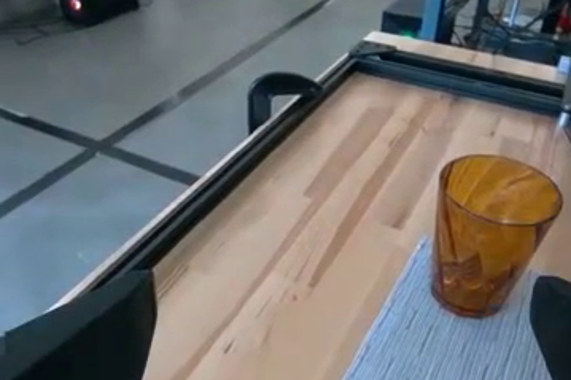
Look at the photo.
Distance from the jaw tips to the amber cup along the approach axis, in inches?
=> Looks like 12.7 inches.
Compute the lateral displacement of the amber cup from the center of the fingertips. Answer in inches.
=> 6.0 inches right, approximately.
